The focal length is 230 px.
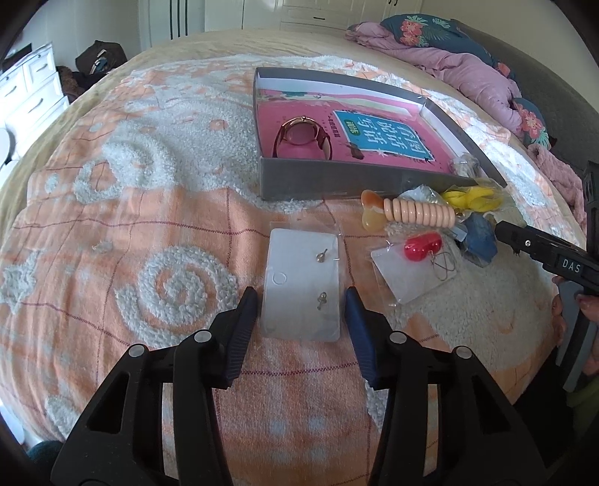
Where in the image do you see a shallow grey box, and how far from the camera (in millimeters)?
(318,183), 162 millimeters

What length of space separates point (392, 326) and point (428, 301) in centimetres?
3.6

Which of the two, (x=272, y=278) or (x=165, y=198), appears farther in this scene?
(x=165, y=198)

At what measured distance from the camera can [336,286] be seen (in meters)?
0.122

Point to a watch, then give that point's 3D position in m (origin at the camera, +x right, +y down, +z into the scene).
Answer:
(301, 137), at (0.002, -0.094, 0.198)

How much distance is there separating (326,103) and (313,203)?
0.190 m

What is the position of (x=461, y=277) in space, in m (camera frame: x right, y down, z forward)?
(0.128, 0.031, 0.148)

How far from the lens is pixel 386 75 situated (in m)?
0.393

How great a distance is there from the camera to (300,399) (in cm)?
9.4

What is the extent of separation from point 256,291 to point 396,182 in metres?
0.136

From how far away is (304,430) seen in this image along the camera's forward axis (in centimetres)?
8.5

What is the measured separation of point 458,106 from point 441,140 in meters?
0.384

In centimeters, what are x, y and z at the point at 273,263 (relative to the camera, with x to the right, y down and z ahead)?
(-1.5, 1.4, 12.7)

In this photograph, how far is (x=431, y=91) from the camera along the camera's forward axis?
47.1 centimetres

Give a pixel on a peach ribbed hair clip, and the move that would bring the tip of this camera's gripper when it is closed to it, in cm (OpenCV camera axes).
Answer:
(419,213), offset (8.9, -5.3, 2.2)

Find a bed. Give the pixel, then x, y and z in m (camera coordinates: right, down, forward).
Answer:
[112,224], at (-0.144, -0.011, 0.135)

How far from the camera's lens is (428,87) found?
570 millimetres

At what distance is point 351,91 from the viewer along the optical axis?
0.303 meters

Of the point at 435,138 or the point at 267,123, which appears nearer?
the point at 267,123

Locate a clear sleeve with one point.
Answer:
(304, 283)

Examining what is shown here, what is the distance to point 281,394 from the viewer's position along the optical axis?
0.310ft

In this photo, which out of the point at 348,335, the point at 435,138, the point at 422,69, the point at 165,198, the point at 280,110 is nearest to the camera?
the point at 348,335
